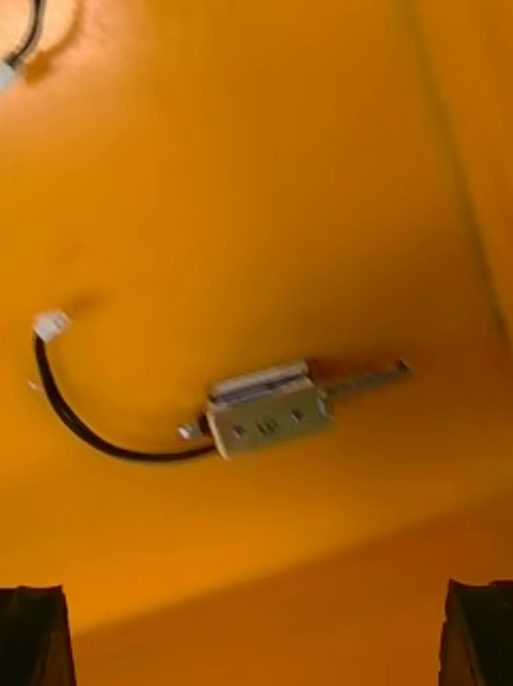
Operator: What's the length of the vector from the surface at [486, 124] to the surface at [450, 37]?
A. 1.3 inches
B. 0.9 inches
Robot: B
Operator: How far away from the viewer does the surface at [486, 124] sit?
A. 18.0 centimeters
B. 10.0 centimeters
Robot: A
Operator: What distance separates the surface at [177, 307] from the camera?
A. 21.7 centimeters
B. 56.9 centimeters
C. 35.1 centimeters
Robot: A
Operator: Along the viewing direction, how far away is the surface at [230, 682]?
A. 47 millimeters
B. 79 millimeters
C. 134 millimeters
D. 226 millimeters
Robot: D
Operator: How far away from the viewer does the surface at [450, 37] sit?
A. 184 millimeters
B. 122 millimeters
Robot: A
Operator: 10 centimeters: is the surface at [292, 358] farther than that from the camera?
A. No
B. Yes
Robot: B
